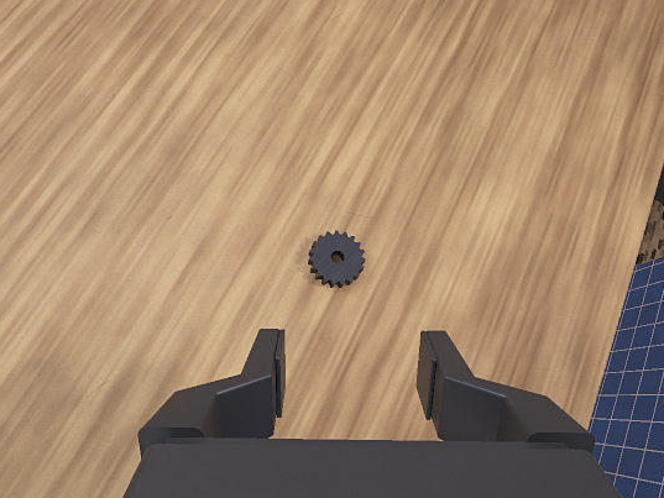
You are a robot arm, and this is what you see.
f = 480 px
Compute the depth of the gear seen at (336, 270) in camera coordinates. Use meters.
0.265
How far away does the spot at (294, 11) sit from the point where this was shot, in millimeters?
325
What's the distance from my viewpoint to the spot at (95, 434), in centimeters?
23.0
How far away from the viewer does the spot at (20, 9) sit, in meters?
0.295
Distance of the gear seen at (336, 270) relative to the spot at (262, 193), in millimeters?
65
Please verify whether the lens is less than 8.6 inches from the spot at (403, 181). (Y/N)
N
